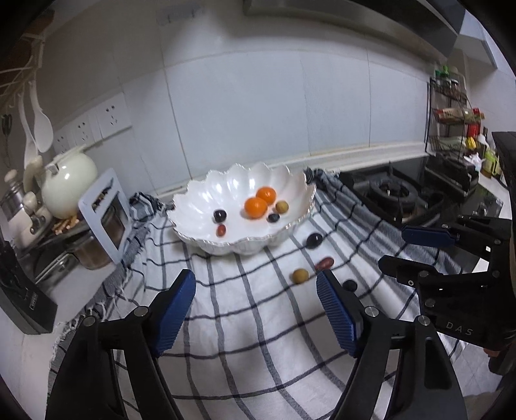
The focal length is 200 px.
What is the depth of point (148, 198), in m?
0.457
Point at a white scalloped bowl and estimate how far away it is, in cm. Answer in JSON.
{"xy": [193, 194], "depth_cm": 43.3}
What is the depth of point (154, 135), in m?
0.402
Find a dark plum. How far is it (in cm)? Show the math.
Position in the image: (313, 240)
Edges: (306, 248), (320, 234)
Span in pixels = sqrt((320 - 306)^2 + (248 - 234)^2) = 20 px
Real span: about 3.3 cm
Depth = focal length * real span / span in pixels = 200 * 3.3 / 20 = 33.0 cm
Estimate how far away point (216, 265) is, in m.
0.327
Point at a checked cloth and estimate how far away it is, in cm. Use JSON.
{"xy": [245, 330], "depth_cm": 22.8}
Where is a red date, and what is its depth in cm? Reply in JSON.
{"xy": [324, 263], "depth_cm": 28.4}
